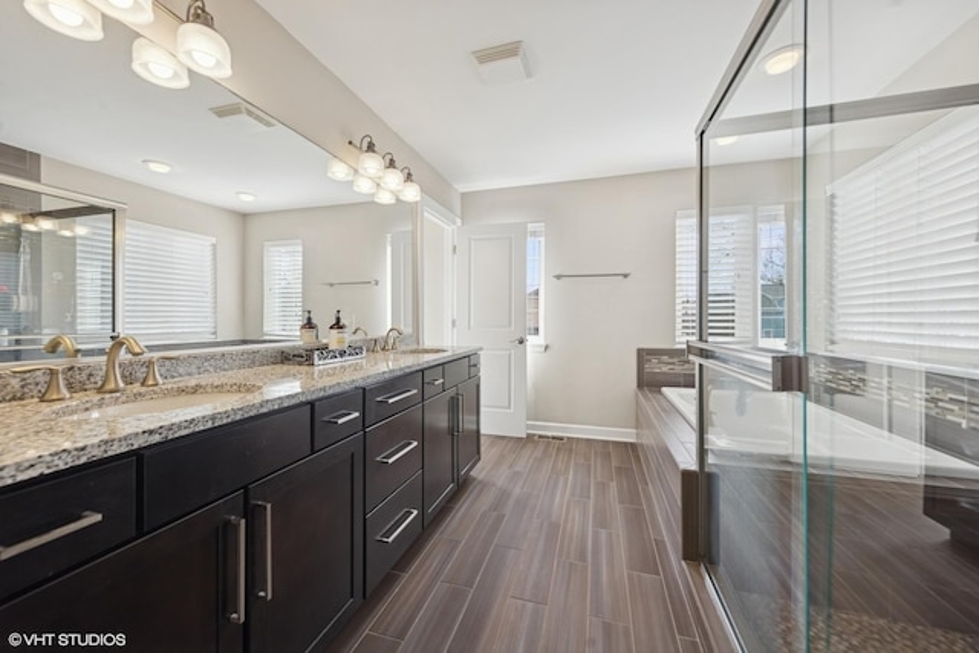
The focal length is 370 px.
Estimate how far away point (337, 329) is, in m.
2.04
